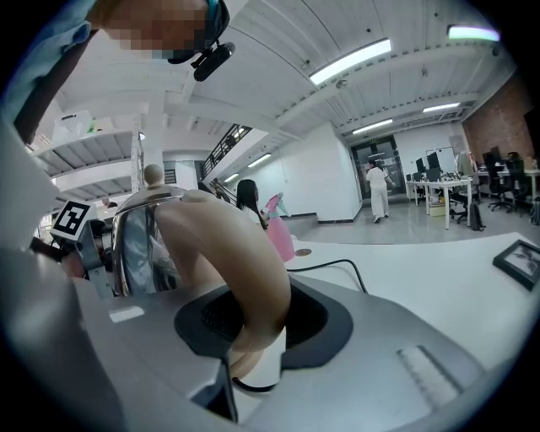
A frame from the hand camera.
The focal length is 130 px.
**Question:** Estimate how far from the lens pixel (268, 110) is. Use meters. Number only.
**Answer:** 2.189

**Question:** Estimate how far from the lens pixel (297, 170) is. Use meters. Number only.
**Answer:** 3.676

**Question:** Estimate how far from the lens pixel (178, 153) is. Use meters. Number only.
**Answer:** 5.823

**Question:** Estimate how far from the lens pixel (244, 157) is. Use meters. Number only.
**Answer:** 3.970

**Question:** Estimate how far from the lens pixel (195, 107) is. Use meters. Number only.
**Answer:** 1.423

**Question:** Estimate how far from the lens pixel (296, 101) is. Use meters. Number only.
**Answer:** 1.998

